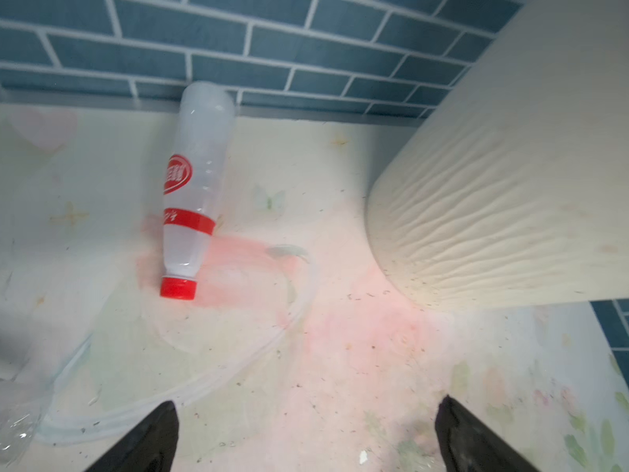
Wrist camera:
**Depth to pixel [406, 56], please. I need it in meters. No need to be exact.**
Close to 0.37 m.

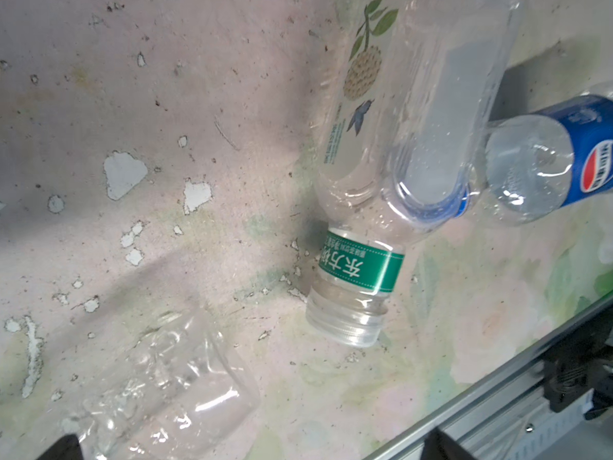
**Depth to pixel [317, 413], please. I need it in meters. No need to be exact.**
Close to 0.24 m.

